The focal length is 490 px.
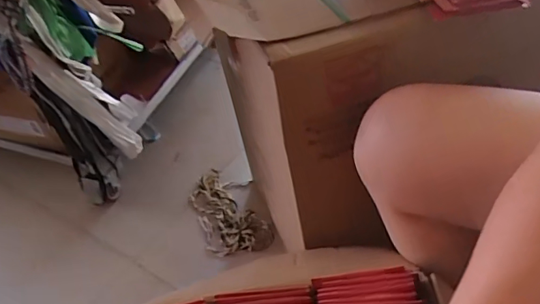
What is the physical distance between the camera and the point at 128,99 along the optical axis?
3.570 feet

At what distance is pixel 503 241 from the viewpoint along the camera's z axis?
341 millimetres

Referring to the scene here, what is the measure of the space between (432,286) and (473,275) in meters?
0.19

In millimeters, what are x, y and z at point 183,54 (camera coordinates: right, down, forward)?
(-197, -225, 1176)

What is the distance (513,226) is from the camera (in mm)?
339

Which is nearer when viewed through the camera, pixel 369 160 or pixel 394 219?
pixel 369 160

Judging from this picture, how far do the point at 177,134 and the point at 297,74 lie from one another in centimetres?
69.4

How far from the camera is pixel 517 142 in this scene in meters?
0.44

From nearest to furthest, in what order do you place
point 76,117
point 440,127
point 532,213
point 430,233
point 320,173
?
point 532,213 < point 440,127 < point 430,233 < point 320,173 < point 76,117

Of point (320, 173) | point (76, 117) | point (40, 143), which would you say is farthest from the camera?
point (40, 143)

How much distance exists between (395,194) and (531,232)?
17.3 cm

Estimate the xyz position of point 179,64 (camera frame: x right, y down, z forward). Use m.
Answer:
(-0.204, -0.199, 1.153)

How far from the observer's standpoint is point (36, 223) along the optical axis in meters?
1.12

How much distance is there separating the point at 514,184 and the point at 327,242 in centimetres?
38.5

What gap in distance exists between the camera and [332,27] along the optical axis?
21.37 inches

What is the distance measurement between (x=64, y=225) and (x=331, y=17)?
0.78 meters

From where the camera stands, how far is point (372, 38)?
0.52m

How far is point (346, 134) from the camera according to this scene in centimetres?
59.4

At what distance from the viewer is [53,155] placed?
3.395ft

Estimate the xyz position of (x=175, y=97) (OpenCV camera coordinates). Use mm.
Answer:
(-220, -127, 1188)

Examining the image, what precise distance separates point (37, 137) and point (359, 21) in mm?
739

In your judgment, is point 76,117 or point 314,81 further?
point 76,117

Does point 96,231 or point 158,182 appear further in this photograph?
point 158,182
